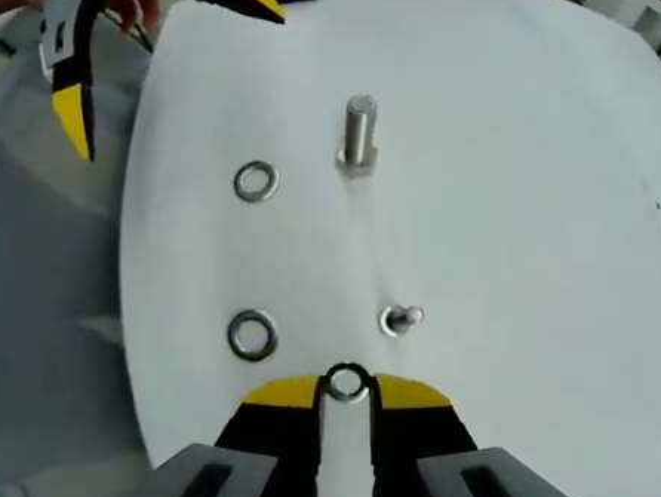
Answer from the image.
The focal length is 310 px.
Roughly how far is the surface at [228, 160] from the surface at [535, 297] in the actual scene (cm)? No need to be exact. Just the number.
27
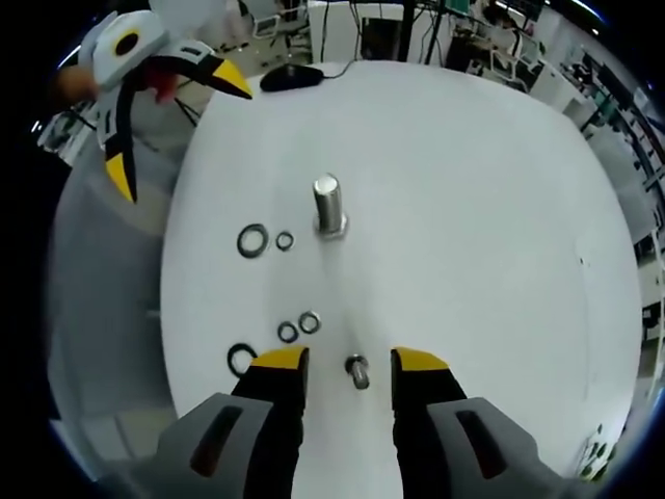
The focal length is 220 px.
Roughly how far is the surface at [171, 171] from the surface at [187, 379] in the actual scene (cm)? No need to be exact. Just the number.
28
